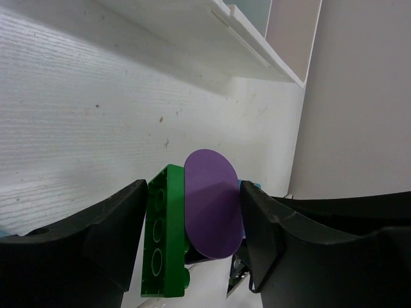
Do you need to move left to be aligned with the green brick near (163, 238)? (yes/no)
yes
